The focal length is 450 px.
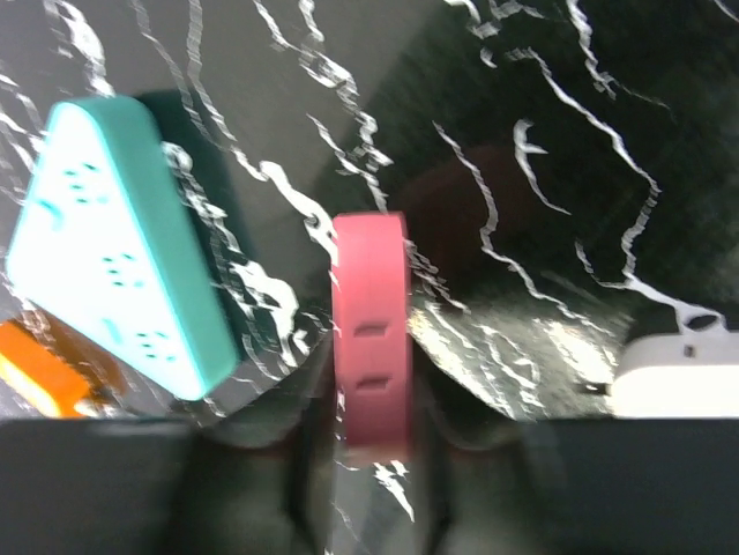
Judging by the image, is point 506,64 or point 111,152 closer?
point 506,64

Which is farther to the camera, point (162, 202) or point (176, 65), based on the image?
point (162, 202)

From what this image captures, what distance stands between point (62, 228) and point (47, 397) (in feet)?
0.916

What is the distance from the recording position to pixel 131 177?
197 mm

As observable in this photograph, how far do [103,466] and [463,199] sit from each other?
0.404 ft

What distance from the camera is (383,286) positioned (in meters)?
0.105

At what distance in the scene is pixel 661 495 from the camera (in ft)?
0.105

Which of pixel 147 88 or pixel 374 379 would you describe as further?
pixel 147 88

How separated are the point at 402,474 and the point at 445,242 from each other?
0.411ft

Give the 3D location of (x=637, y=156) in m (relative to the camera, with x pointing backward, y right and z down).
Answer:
(-0.112, 0.066, -0.031)

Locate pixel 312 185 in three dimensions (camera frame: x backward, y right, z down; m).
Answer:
(-0.173, -0.024, -0.037)

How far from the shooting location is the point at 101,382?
409 millimetres

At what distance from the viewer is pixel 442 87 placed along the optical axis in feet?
0.429

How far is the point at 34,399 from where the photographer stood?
1.446 ft

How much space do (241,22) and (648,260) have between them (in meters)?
0.153

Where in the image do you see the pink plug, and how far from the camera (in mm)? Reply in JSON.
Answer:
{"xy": [370, 324], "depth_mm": 106}

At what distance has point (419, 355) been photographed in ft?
0.445

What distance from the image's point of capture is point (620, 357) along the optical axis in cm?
13.3
